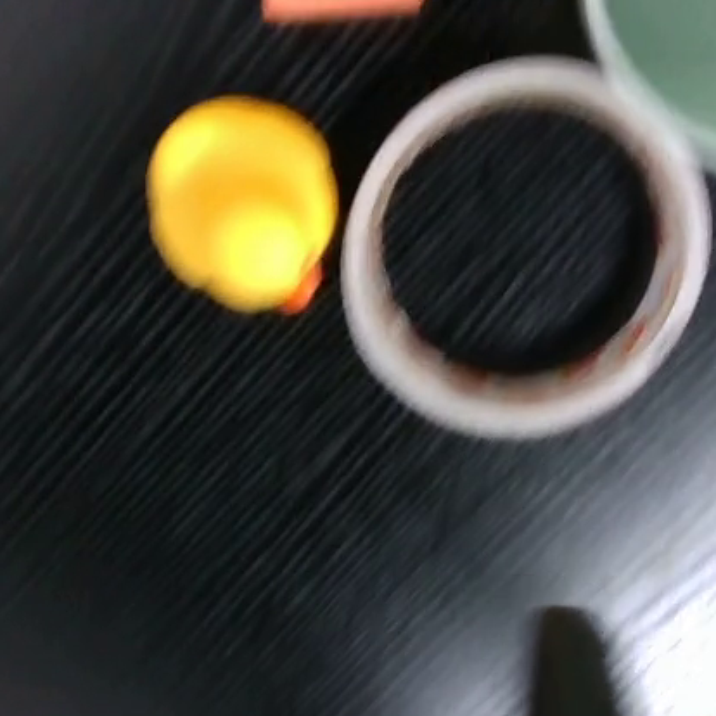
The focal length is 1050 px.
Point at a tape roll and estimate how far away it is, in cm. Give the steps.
Location: (467, 400)
Endpoints: (403, 402), (638, 106)
Size in pixels = sqrt((638 - 403)^2 + (402 - 106)^2) = 378 px
True size ≈ 10.0 cm
Distance from the camera = focal length * true size / size in pixels = 1050 * 10.0 / 378 = 27.8 cm
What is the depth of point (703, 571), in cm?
32.1
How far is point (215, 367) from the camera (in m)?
0.31
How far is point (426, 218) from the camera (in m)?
0.30
